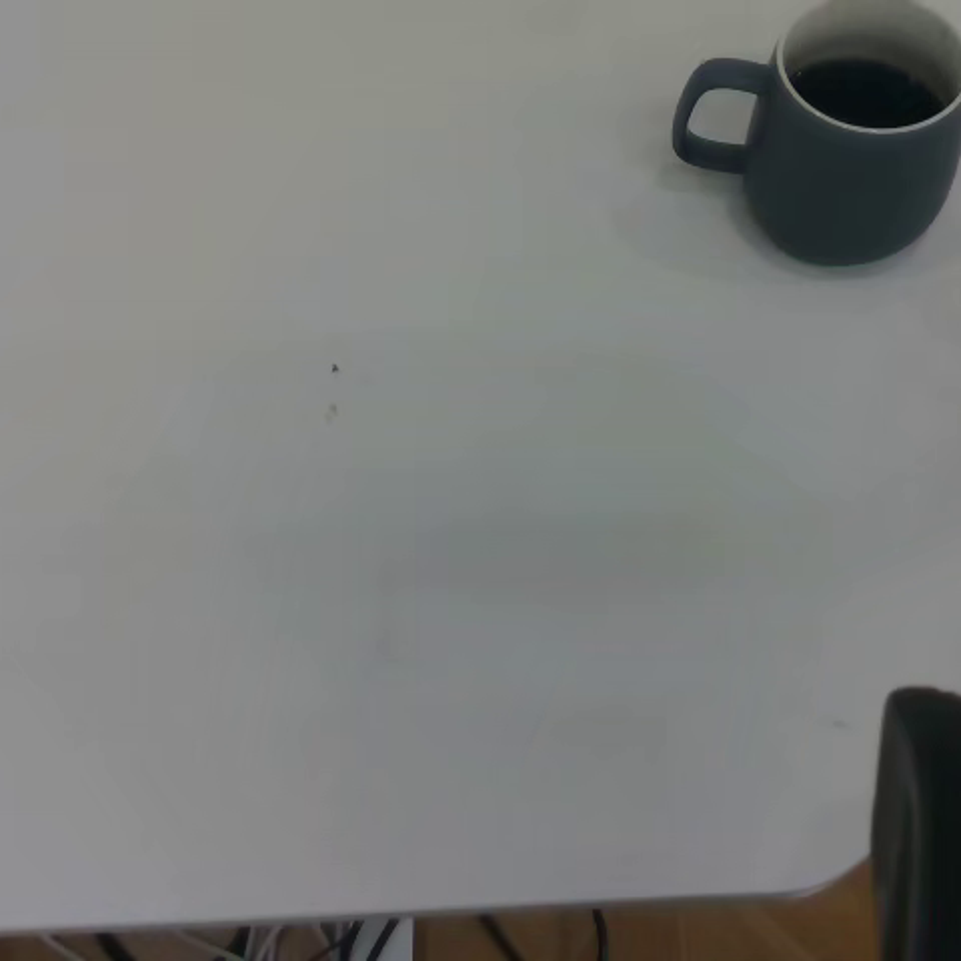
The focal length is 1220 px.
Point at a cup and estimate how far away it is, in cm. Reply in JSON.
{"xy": [857, 151], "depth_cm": 50.3}
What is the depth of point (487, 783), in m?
0.479
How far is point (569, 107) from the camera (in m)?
0.628
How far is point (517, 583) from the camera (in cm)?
51.6
